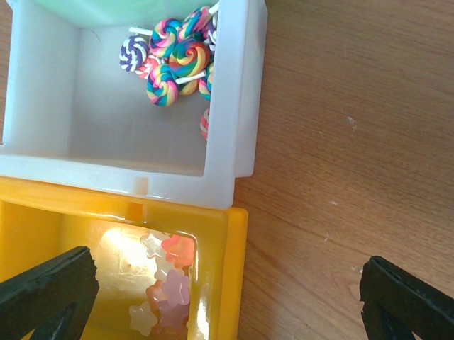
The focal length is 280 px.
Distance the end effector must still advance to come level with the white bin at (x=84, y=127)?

13.0 centimetres forward.

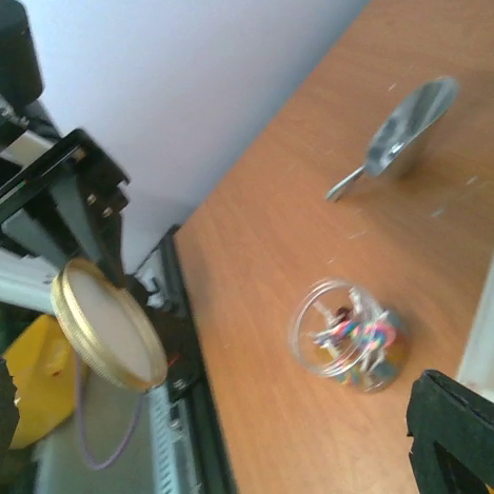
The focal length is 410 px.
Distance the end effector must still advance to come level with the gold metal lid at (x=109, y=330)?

10.0 centimetres forward.

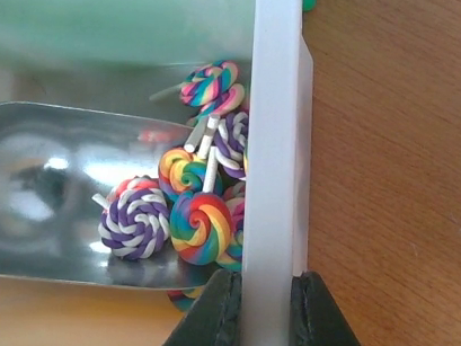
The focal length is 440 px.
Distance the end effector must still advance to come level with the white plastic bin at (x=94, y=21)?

8.1 centimetres forward.

